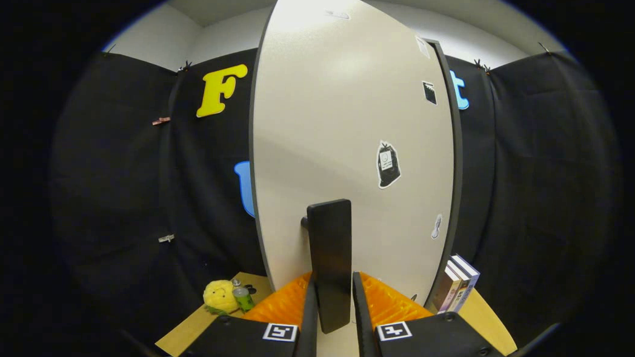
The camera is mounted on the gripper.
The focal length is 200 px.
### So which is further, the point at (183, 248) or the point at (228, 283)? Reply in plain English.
the point at (183, 248)

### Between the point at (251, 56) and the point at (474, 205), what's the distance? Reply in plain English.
About 143.5 centimetres apart.

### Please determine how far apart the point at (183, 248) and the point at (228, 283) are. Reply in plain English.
Straight line: 43.8 centimetres.

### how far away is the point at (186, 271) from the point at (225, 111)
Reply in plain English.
Roughly 94.5 centimetres.

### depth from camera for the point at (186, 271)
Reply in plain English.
The camera is 77.6 centimetres from the point at (186, 271).

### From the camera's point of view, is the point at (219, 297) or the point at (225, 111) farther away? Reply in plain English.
That would be the point at (225, 111).

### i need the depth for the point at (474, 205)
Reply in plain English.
The camera is 79.3 centimetres from the point at (474, 205).

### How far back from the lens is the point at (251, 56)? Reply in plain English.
76.6 centimetres from the camera.

